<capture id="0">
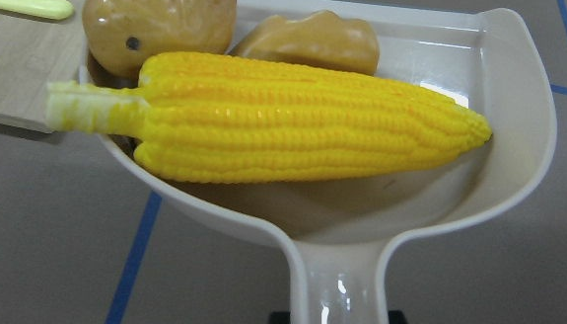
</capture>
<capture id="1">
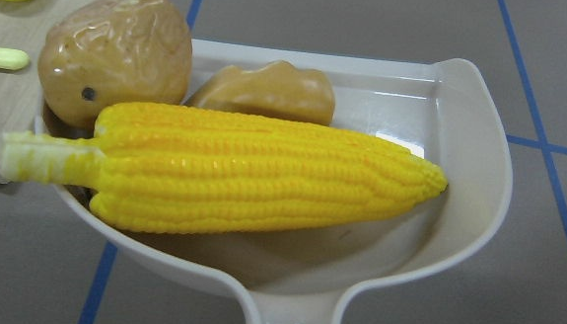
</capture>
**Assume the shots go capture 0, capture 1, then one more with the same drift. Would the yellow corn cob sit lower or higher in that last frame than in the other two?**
lower

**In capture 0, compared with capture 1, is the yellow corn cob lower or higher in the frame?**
higher

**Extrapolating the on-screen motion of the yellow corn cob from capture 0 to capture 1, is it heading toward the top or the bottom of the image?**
the bottom

